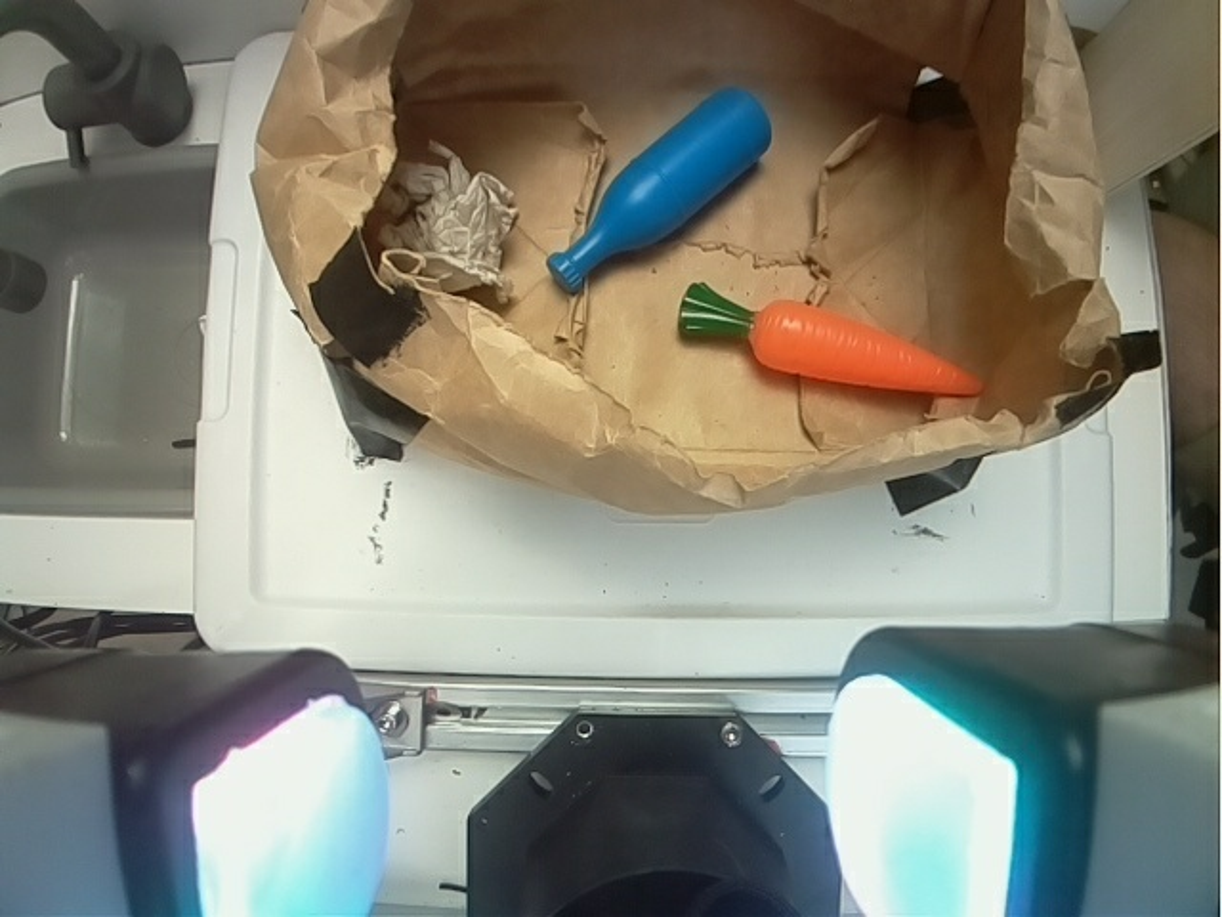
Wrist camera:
Would the blue bottle @ (x=718, y=142) make it through a 3 inches-wide passage? (yes/no) Answer: Yes.
